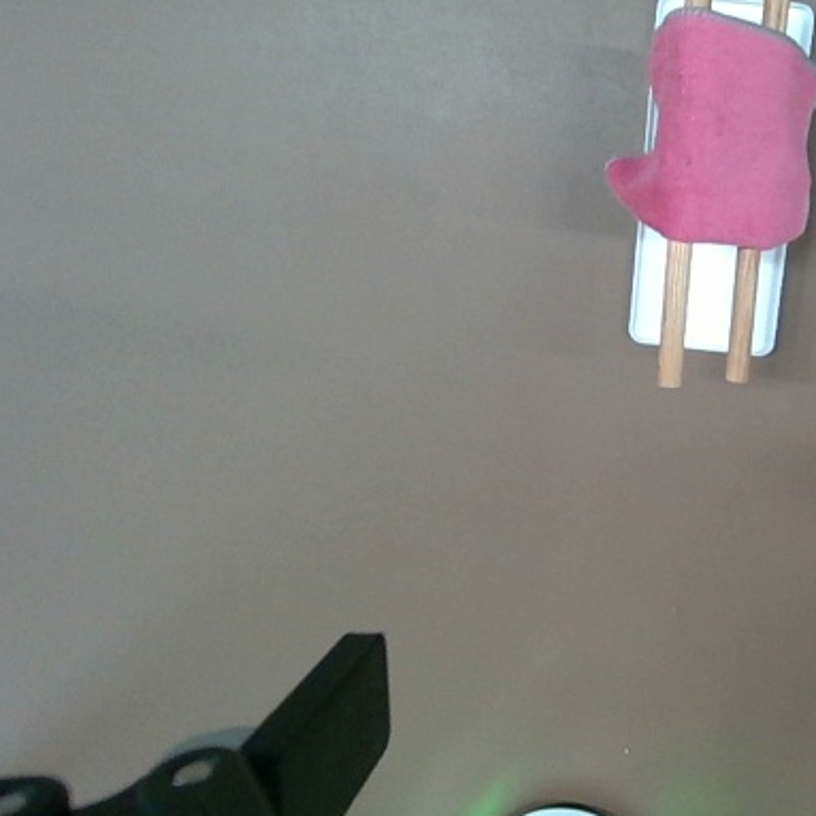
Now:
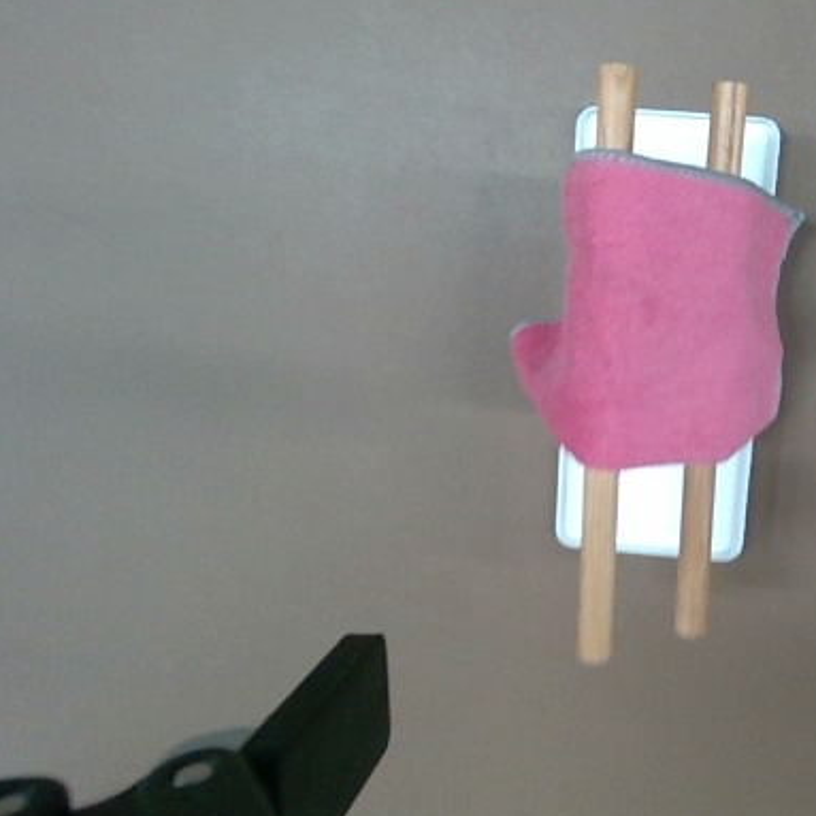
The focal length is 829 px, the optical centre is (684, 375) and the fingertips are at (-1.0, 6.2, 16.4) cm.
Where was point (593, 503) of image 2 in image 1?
[673, 267]
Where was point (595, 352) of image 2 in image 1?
[680, 153]
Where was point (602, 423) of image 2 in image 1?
[684, 205]
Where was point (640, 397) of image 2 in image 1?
[711, 188]
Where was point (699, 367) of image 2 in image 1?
[753, 172]
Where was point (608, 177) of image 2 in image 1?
[694, 27]
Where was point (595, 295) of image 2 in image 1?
[682, 111]
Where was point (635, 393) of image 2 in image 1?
[708, 185]
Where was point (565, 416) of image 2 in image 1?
[655, 202]
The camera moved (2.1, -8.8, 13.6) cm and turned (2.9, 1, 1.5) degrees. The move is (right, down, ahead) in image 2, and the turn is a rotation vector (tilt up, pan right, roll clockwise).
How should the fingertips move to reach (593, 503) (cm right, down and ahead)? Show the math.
In image 1: (673, 267)
Lens distortion: small
Without the rotation = (673, 267) rotated by (-2.9, -1, -1.5) degrees = (656, 310)
Shift in y = 310 - 503 = -193 px
Pixels from centre = 310 - 375 = -65 px
Depth = (focal length × move down - pixels from centre × move ahead) / shift = (829 × (-8.8) - (-65) × 13.6) / (-193) = (-7295.2 - (-884)) / (-193) = -6411.2 / (-193) = 33.2 cm
Right of the camera = (x - centre x) × depth / focal length = (593 - 684) × 33.2 / 829 = -3.6 cm
Down from the camera = (y - centre y) × depth / focal length = (503 - 375) × 33.2 / 829 = 5.1 cm
Offset = (right, down, depth) - fingertips = (-3.6, 5.1, 33.2) - (-1.0, 6.2, 16.4) = (-2.6, -1.1, 16.8) cm
Would closing now pinch that exact spot? no
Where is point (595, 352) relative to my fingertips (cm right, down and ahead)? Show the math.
In image 1: (680, 153)
Lens distortion: small
Without the rotation = (680, 153) rotated by (-2.9, -1, -1.5) degrees = (660, 198)
Shift in y = 198 - 352 = -154 px
Pixels from centre = 198 - 375 = -177 px
Depth = (focal length × move down - pixels from centre × move ahead) / shift = (829 × (-8.8) - (-177) × 13.6) / (-154) = (-7295.2 - (-2407.2)) / (-154) = -4888 / (-154) = 31.7 cm
Right of the camera = (x - centre x) × depth / focal length = (595 - 684) × 31.7 / 829 = -3.4 cm
Down from the camera = (y - centre y) × depth / focal length = (352 - 375) × 31.7 / 829 = -0.9 cm
Offset = (right, down, depth) - fingertips = (-3.4, -0.9, 31.7) - (-1.0, 6.2, 16.4) = (-2.4, -7.1, 15.3) cm
Would closing now pinch that exact spot? no
